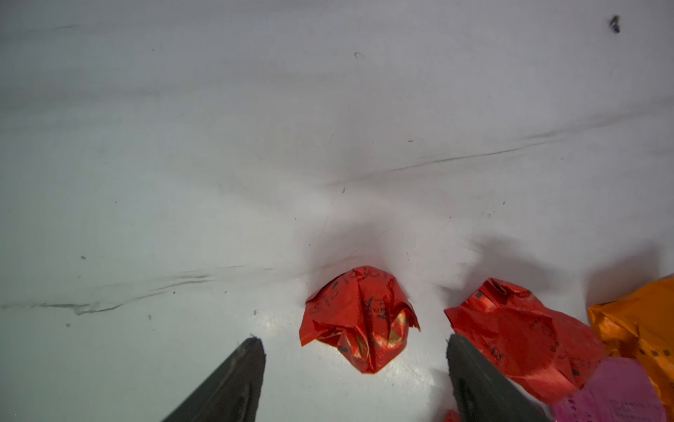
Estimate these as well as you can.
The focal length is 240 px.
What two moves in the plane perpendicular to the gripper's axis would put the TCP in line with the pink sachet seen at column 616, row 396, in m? You'd move 0.163 m right and 0.068 m down.
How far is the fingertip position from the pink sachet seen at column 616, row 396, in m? 0.178 m.
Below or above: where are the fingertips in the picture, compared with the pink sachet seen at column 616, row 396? The fingertips appear above the pink sachet seen at column 616, row 396 in the picture.
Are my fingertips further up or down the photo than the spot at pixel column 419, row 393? The fingertips are further up in the photo.
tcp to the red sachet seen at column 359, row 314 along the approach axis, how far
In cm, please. 2.5 cm more.
